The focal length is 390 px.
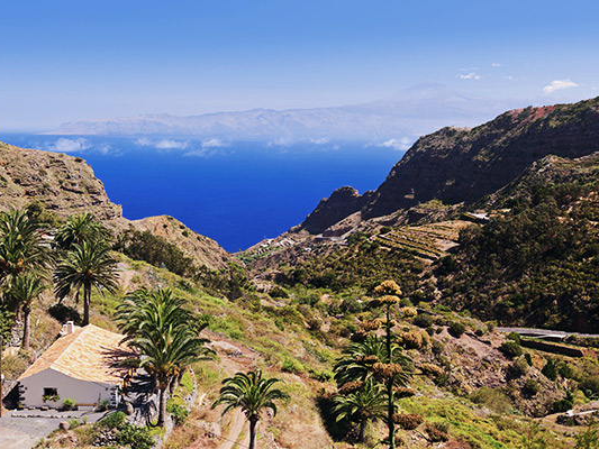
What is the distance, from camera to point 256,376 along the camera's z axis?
25.9 m

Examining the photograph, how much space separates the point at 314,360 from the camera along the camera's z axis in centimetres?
4243

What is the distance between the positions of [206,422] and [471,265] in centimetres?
6771

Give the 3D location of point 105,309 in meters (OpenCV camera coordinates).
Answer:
(-20.28, 8.85, 40.51)

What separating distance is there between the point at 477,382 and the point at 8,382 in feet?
154

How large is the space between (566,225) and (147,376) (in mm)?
78344

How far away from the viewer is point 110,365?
27.2 meters

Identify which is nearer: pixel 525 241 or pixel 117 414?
pixel 117 414

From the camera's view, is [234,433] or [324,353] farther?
[324,353]

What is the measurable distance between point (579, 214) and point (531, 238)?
37.1ft

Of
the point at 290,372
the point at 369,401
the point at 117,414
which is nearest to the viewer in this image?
the point at 117,414

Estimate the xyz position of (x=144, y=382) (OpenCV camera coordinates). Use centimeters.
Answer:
(-1115, 1134, 2798)

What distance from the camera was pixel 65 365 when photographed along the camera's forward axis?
84.1 feet

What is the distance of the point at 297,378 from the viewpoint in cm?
3528

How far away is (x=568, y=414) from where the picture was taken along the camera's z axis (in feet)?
122

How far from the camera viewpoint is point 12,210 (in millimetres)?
32034

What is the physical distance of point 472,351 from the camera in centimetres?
5155

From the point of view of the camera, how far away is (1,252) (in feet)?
94.1

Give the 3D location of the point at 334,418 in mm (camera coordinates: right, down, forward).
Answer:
(2667, 15015, 30597)

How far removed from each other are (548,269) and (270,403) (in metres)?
63.4

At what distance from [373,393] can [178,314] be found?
15.3 m

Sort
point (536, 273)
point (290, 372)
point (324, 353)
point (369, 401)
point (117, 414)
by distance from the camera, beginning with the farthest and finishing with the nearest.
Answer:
point (536, 273)
point (324, 353)
point (290, 372)
point (369, 401)
point (117, 414)
